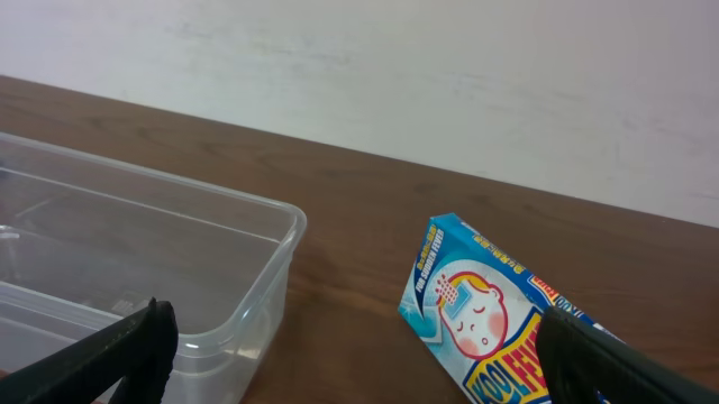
Centering the tool tip on the blue Koolfever box at pixel <493, 326> calls for a sideways translation of 90 mm to the right.
Ignoring sideways offset, the blue Koolfever box at pixel <493, 326> is ahead of the fingertips along the approach axis by 112 mm.
